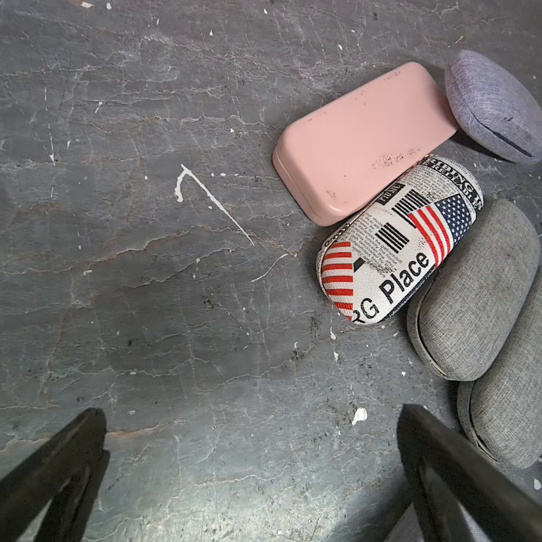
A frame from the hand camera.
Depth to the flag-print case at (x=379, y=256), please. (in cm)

19.5

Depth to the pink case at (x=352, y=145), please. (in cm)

21.2

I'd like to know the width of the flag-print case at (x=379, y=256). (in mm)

59

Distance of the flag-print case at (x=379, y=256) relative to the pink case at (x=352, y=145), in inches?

3.0

